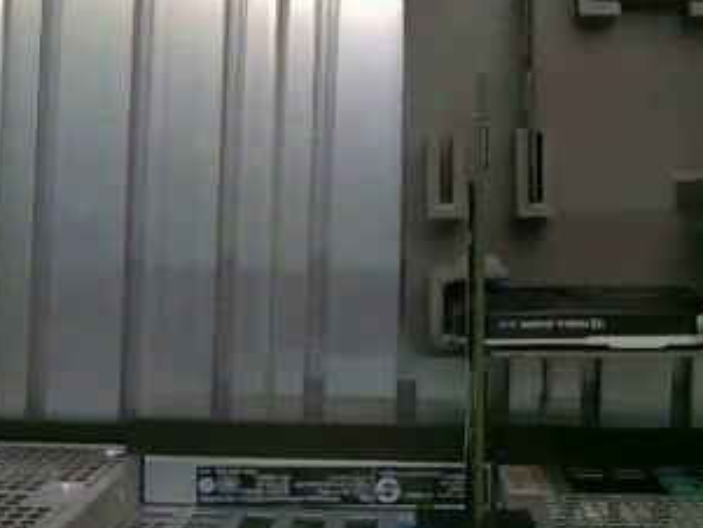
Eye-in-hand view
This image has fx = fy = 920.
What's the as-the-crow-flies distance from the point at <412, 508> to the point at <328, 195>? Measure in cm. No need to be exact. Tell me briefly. The estimated distance from the point at <328, 195> to the point at <412, 508> is 14 centimeters.
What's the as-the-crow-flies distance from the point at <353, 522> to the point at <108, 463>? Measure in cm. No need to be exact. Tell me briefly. The estimated distance from the point at <108, 463> to the point at <353, 522> is 10 centimeters.
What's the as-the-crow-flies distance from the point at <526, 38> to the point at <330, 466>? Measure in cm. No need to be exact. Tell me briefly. The estimated distance from the point at <330, 466> to the point at <526, 38> is 20 centimeters.
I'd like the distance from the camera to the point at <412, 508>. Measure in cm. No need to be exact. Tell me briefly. Along the camera's viewing axis, the point at <412, 508> is 39 centimeters out.
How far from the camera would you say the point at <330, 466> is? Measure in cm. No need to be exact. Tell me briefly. From where the picture was taken, the point at <330, 466> is about 39 centimeters away.
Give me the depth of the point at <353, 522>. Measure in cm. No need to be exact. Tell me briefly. The distance between the lens and the point at <353, 522> is 36 centimeters.
